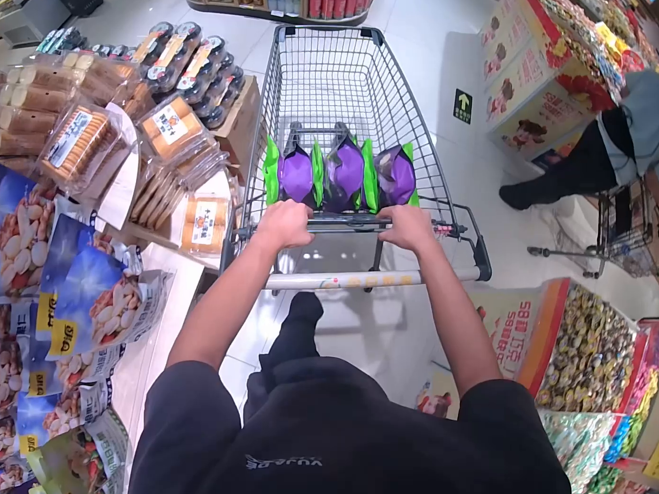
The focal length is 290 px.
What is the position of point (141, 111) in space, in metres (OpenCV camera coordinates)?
(-0.524, -0.391, 0.634)

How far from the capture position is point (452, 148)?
1615 mm

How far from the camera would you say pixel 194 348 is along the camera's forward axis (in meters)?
0.313

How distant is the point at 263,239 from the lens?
1.544 ft

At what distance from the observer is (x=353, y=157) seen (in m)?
0.702

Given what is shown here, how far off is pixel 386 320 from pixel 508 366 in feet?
2.258

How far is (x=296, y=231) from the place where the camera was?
0.504 meters

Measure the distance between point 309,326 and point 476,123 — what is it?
1.581m

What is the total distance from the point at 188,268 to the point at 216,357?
351 mm

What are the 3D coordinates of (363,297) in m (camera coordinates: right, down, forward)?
(0.168, 0.248, 1.422)

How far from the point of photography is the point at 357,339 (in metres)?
1.371

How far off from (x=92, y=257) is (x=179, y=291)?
29.8 centimetres

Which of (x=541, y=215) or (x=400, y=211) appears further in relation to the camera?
(x=541, y=215)

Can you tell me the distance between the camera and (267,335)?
4.206 ft

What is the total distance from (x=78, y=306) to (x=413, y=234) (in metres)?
0.579

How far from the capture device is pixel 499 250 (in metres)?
1.596

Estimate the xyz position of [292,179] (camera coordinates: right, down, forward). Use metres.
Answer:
(-0.092, -0.172, 0.722)

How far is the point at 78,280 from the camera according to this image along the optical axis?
0.314 m

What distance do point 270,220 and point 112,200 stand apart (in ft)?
1.120
